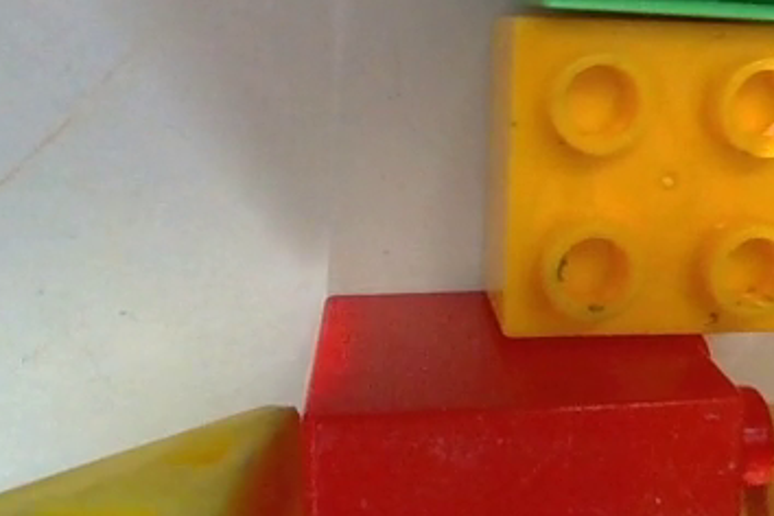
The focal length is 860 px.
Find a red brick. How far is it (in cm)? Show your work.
Position in the image: (508, 438)
Endpoints: (305, 473), (744, 473)
Apparent span = 744 - 305 = 439 px
Actual span ~ 3.8 cm
Depth = focal length * actual span / apparent span = 860 * 3.8 / 439 = 7.4 cm
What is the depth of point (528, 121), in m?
0.08
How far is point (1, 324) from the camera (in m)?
0.10
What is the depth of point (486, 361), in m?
0.08
